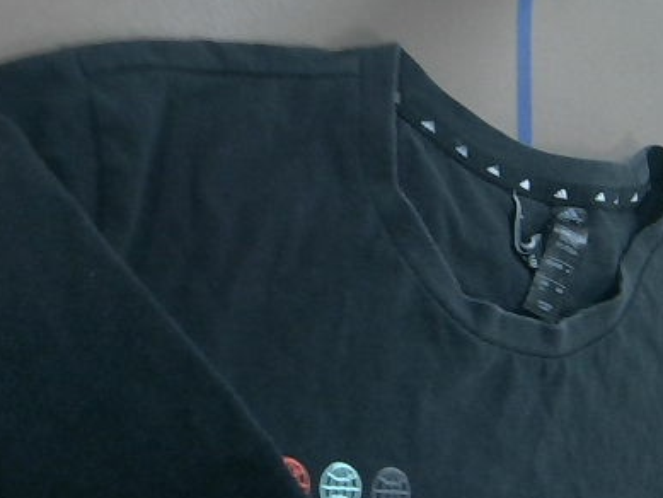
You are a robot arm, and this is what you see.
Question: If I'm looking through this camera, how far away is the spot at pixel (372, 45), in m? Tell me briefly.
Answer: It's 0.343 m away.

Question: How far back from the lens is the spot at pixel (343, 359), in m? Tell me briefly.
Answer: Roughly 0.304 m from the viewpoint.

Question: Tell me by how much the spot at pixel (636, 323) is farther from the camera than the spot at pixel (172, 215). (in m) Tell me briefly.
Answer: Around 0.134 m, I think.

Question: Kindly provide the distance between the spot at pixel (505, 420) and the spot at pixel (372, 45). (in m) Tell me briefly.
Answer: Roughly 0.170 m.

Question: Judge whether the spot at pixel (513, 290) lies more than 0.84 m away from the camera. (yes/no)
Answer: no

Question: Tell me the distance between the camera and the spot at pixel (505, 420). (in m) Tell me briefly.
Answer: I'd estimate 0.346 m.

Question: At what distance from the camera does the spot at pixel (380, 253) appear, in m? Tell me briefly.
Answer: The camera is 0.321 m from the spot at pixel (380, 253).

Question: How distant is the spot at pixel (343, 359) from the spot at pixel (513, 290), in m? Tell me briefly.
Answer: It's about 0.099 m.

